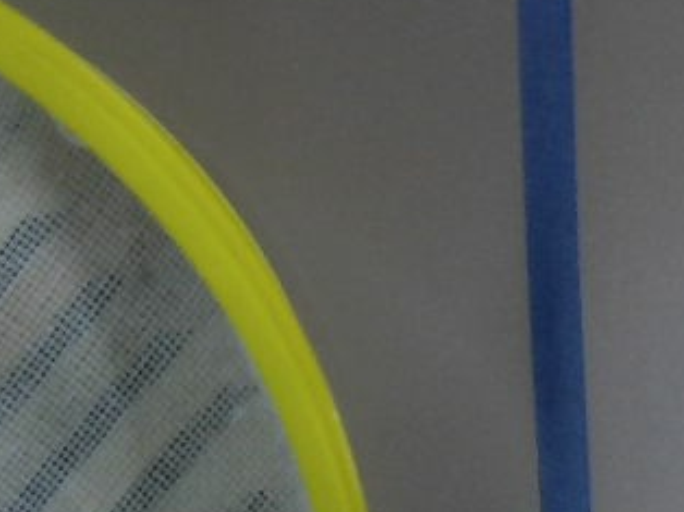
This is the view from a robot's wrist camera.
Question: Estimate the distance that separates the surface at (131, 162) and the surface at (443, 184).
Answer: 6.9 centimeters.

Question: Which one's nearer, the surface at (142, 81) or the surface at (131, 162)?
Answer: The surface at (131, 162).

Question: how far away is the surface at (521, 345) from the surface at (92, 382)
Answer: 8.0 centimeters.

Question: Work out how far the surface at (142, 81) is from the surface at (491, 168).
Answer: 6.5 centimeters.

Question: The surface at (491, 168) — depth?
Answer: 18.8 centimeters.

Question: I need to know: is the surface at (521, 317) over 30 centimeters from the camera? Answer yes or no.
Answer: No.

